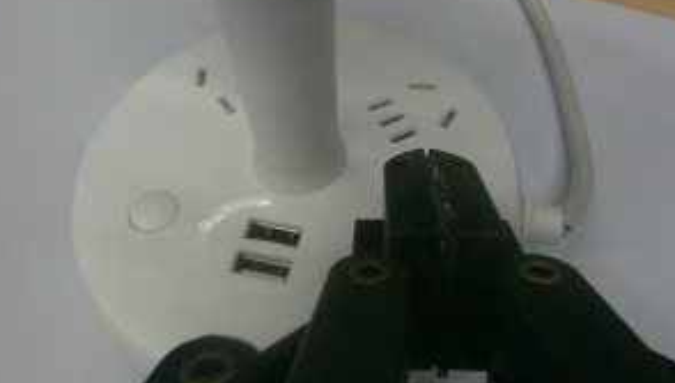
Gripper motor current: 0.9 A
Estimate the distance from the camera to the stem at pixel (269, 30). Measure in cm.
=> 8.8 cm.
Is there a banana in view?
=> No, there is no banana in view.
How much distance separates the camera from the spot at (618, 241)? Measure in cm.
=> 15.2 cm.
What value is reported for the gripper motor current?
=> 0.9 A
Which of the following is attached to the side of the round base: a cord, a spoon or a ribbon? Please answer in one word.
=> Cord
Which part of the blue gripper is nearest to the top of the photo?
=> The gripper is black rather than blue, and its closed fingertips are nearest to the top.
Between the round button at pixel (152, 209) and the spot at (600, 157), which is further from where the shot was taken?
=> The spot at (600, 157).
